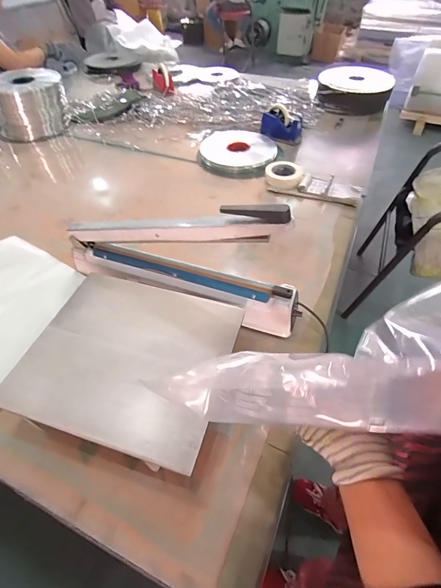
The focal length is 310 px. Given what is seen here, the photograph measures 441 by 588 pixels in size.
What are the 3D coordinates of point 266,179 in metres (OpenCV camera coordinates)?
(0.152, -0.381, 1.042)

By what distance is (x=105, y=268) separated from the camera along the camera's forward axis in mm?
699

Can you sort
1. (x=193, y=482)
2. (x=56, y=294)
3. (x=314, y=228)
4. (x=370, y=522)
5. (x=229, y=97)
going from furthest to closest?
(x=229, y=97) → (x=314, y=228) → (x=56, y=294) → (x=193, y=482) → (x=370, y=522)

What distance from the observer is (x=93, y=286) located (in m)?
0.639

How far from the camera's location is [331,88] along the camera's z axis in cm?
140.6

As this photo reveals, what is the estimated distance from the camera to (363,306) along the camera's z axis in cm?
158.7

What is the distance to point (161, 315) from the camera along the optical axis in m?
0.591

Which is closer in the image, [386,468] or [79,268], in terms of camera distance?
[386,468]

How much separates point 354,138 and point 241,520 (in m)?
1.470

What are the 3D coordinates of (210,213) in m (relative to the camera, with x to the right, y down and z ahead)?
(-0.034, -0.269, 1.048)

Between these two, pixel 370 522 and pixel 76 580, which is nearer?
pixel 370 522

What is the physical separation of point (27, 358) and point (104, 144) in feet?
3.329

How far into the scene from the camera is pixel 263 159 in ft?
3.732

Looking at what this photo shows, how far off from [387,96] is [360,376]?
62.19 inches

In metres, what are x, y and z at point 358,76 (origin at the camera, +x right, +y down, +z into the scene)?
(0.622, -0.984, 1.422)

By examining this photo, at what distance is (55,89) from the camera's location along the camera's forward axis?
4.007ft

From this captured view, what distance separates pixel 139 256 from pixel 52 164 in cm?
98.3

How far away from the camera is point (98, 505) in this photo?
0.472 m

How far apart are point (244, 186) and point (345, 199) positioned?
31.8 centimetres

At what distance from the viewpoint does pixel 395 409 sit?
0.640ft

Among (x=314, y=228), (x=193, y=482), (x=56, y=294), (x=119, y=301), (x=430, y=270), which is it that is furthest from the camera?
(x=430, y=270)

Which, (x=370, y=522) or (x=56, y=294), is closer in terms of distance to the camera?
(x=370, y=522)

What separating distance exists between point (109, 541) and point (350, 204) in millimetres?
971
